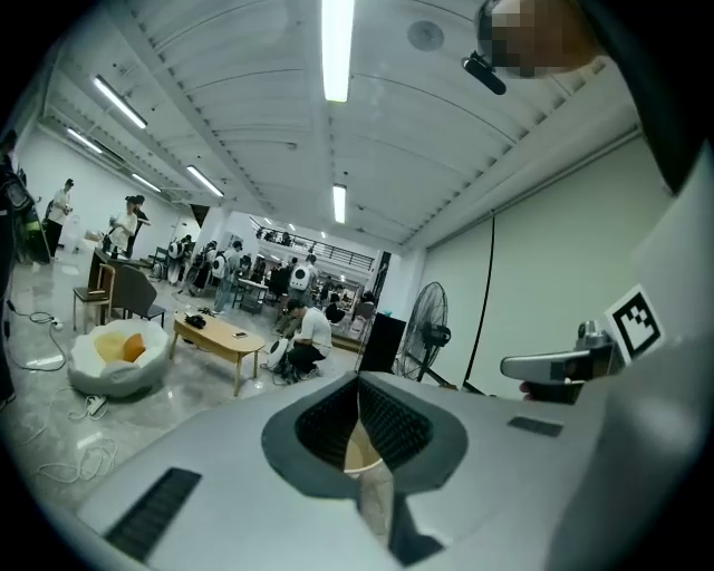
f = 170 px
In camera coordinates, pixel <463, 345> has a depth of 177cm.
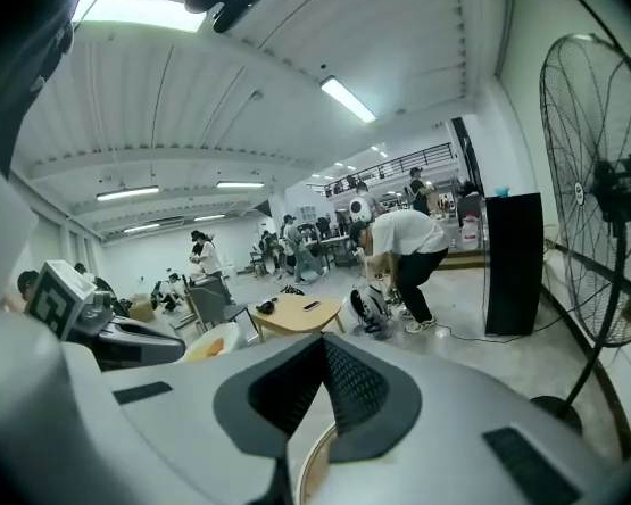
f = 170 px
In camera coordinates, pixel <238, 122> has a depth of 215cm.
